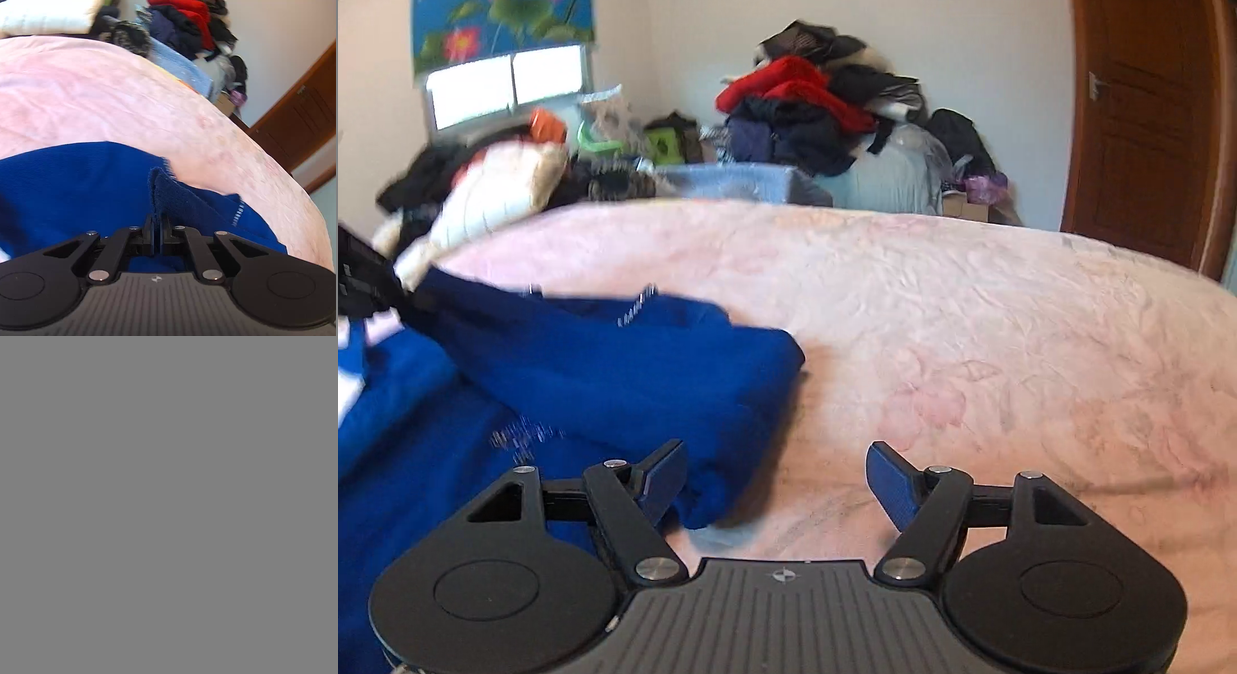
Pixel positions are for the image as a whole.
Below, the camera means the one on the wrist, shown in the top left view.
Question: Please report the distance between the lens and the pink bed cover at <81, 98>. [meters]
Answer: 0.270 meters

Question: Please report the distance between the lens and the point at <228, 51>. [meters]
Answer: 1.421 meters

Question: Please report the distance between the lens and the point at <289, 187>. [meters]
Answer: 0.549 meters

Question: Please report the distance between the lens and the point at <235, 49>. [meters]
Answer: 1.633 meters

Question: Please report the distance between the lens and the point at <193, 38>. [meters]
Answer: 1.200 meters

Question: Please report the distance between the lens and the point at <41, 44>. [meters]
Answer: 0.289 meters

